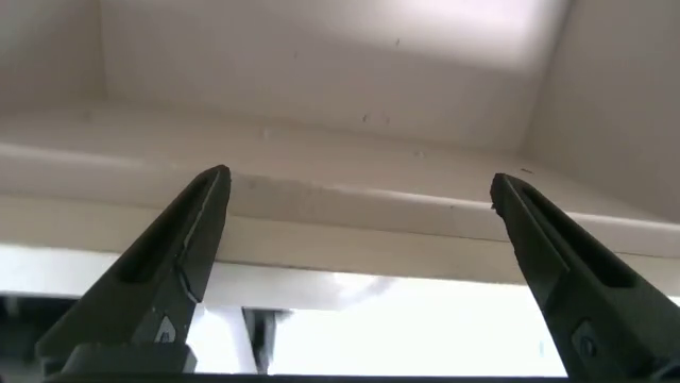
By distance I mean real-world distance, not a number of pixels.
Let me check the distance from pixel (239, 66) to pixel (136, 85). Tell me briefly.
Approximately 7.2 cm.
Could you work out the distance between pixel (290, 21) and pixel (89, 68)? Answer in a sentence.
They're about 12.9 cm apart.
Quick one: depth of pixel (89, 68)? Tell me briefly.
Maybe 21.5 cm.
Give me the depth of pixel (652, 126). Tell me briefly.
Maybe 18.6 cm.
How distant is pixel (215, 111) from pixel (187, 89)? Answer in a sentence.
My estimate is 2.3 cm.
